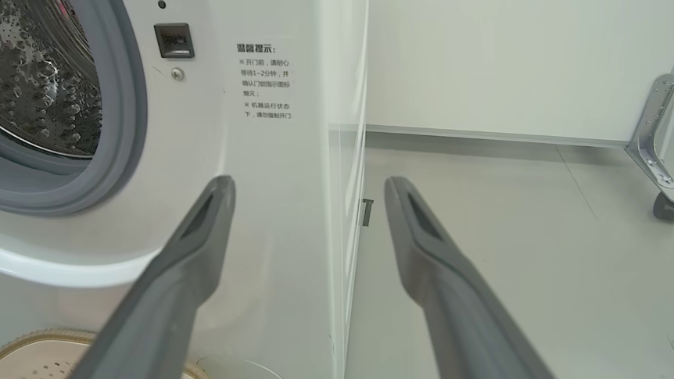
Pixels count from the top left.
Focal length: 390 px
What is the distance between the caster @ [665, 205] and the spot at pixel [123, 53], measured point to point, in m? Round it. 0.91 metres
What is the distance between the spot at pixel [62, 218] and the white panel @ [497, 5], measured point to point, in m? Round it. 0.76 metres
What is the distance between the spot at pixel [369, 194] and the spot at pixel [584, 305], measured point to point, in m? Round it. 0.39 metres
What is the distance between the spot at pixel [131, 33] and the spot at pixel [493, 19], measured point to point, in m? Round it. 0.70 metres
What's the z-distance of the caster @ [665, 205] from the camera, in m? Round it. 0.76 metres
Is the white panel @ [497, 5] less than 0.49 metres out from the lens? no
